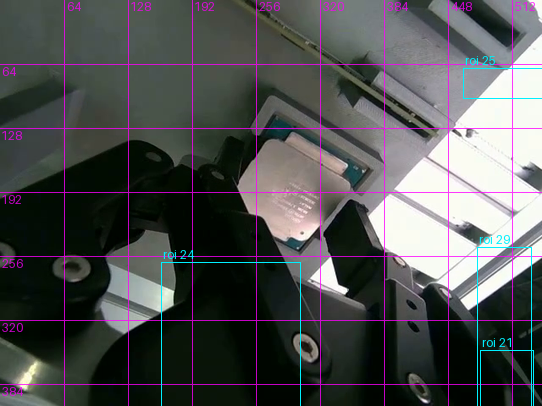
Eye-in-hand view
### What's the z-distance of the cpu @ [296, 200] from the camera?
Roughly 149 mm.

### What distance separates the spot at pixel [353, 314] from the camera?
Looks like 87 mm.

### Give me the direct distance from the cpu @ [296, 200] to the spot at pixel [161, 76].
Straight line: 77 mm.

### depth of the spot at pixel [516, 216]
Approximately 174 mm.

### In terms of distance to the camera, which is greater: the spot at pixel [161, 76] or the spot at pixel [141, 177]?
That would be the spot at pixel [161, 76].

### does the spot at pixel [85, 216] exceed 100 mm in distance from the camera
no

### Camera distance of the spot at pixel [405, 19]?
The depth is 122 mm.

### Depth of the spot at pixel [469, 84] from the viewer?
Roughly 133 mm from the viewpoint.

